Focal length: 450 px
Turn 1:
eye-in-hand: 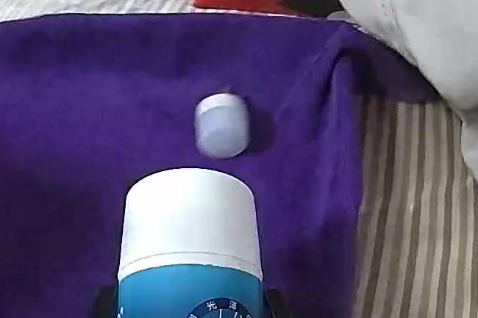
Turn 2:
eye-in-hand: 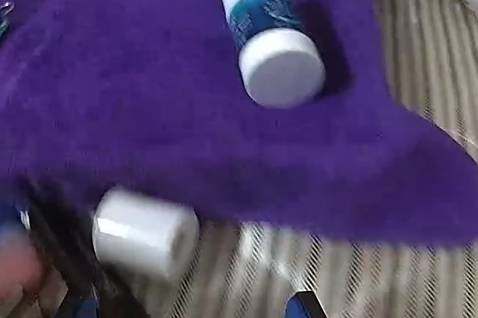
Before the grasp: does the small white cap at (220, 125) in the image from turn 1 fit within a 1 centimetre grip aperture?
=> no
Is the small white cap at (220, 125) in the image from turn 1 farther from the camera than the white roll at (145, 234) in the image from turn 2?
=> yes
